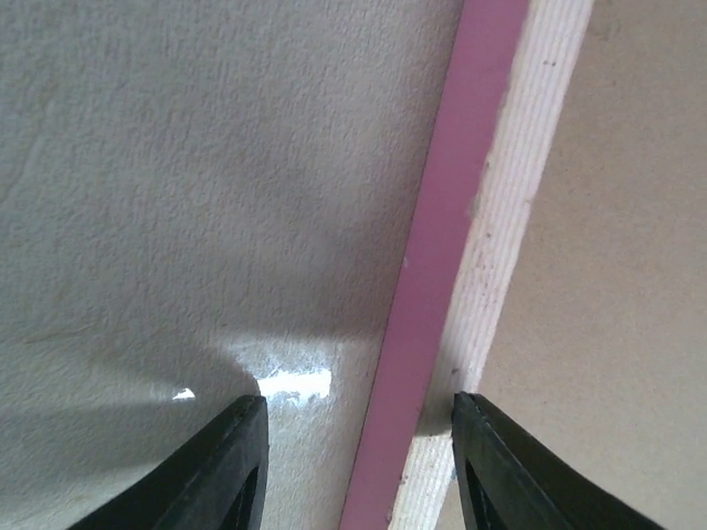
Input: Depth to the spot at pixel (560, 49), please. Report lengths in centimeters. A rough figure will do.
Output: 8
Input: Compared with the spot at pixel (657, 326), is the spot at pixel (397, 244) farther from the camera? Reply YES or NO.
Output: NO
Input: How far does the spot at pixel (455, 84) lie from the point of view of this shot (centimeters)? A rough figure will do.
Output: 9
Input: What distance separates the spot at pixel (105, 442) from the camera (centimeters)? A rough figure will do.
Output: 8
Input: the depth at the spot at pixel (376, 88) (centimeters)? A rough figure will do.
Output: 9
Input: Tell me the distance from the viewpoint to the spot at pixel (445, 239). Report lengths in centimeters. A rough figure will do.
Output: 9
